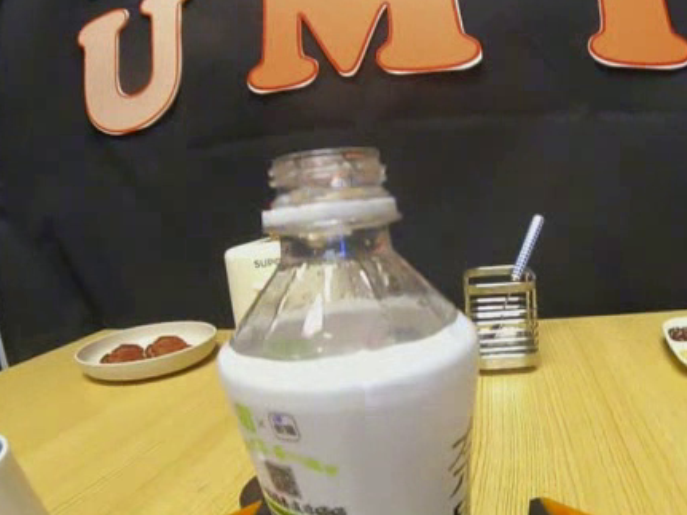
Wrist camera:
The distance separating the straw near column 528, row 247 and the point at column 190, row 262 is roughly 538 millimetres.
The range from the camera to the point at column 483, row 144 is 626 millimetres.
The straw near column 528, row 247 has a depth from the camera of 497 millimetres.
